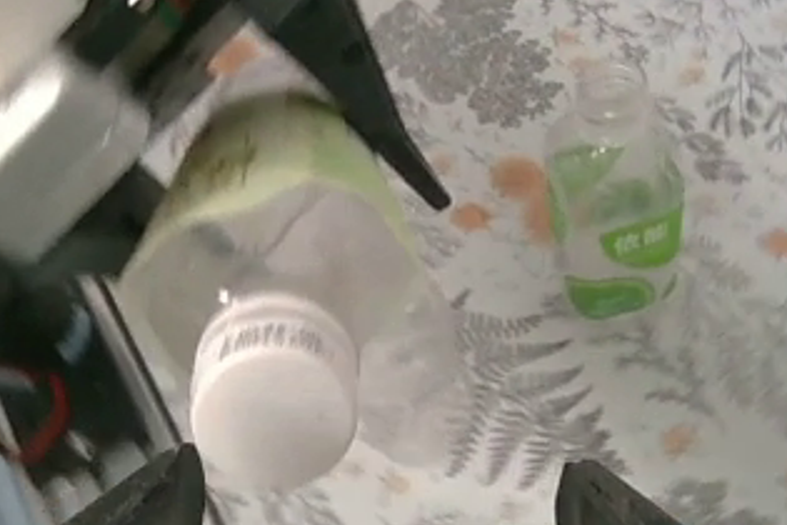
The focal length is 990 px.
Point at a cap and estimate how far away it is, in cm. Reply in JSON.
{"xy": [273, 388], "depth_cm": 17.1}
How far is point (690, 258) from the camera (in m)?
0.543
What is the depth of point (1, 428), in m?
0.575
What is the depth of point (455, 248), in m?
0.579
